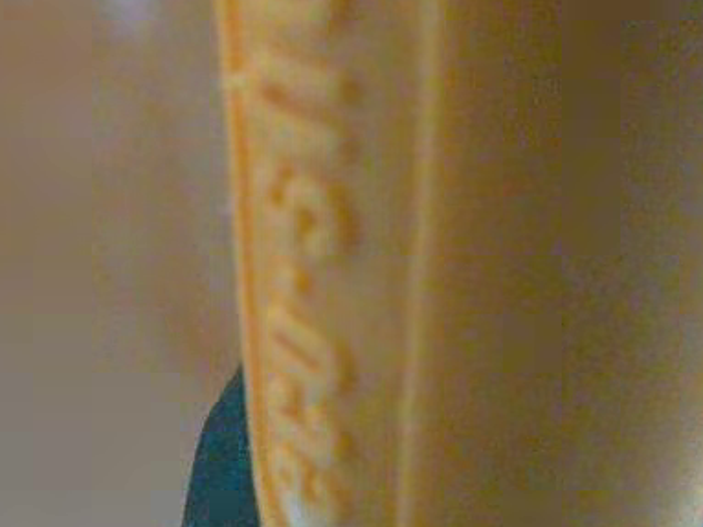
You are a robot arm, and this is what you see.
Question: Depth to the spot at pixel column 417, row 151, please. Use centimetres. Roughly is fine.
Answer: I'd estimate 5 cm.

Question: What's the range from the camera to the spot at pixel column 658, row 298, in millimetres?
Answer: That's 49 mm.

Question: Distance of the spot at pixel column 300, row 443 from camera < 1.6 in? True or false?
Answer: False

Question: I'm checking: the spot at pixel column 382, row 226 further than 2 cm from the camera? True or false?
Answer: True

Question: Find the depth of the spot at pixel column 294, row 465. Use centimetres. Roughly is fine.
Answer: Approximately 6 cm.

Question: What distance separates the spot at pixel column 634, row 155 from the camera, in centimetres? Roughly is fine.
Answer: The depth is 4 cm.

